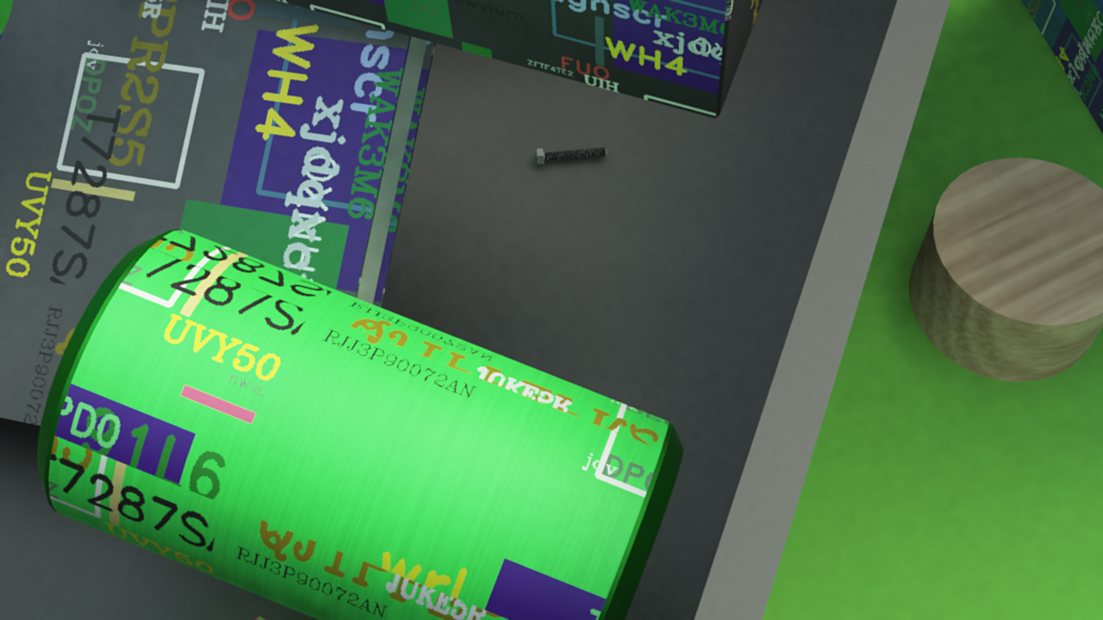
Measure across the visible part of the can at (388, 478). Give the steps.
Actual size ≈ 12.1 cm
Opposite edges: (65, 351), (640, 578)
Apparent size = √((640 − 65)² + (578 − 351)²) = 618 px
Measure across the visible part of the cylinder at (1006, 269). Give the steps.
Actual size ≈ 6.3 cm
Opposite edges: (1006, 158), (1006, 380)
Apparent size = 380 − 158 = 222 px
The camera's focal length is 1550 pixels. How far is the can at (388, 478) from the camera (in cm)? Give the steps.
Depth = focal length × actual size / apparent size = 1550 × 12.1 / 618 = 30.3 cm
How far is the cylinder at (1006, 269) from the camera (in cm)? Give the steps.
Depth = focal length × actual size / apparent size = 1550 × 6.3 / 222 = 44.0 cm
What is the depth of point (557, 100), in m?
0.484
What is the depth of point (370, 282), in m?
0.381
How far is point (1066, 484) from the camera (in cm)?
42.2
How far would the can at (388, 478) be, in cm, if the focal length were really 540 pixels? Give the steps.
Depth = focal length × actual size / apparent size = 540 × 12.1 / 618 = 10.6 cm
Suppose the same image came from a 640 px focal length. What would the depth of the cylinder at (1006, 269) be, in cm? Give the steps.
Depth = focal length × actual size / apparent size = 640 × 6.3 / 222 = 18.2 cm
